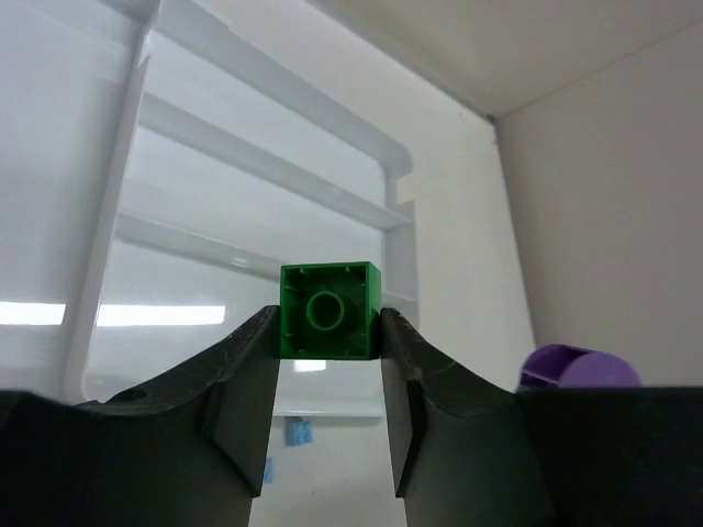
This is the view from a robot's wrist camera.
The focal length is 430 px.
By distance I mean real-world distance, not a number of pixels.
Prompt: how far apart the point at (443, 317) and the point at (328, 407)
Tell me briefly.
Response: Estimated: 19.8 centimeters.

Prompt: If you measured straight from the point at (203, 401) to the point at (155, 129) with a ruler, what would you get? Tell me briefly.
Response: ~26.3 centimeters

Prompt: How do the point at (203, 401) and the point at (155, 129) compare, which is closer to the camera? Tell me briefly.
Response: Going with the point at (203, 401).

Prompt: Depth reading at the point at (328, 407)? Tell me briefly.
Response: The camera is 33.9 centimeters from the point at (328, 407).

